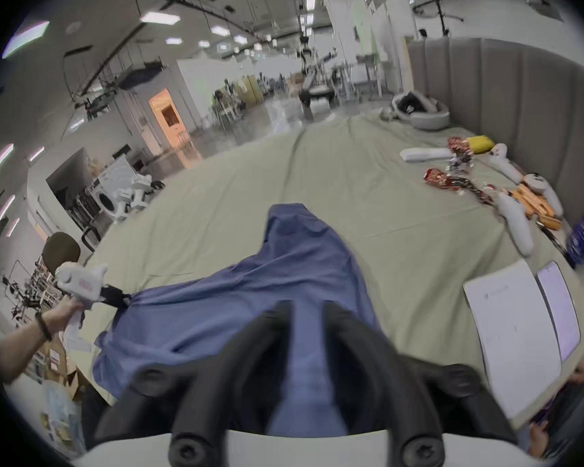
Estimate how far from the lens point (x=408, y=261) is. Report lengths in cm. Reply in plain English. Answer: Depth: 26.1 cm.
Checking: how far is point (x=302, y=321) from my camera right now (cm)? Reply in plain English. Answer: It's 24.4 cm away.
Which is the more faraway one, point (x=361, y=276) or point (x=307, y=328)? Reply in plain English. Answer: Point (x=361, y=276), by depth.
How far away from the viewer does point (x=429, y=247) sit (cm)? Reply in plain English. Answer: Point (x=429, y=247) sits about 26.2 cm away.
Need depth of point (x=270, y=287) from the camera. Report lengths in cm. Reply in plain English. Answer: Around 31.2 cm.
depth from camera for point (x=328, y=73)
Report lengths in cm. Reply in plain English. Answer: About 299.1 cm.
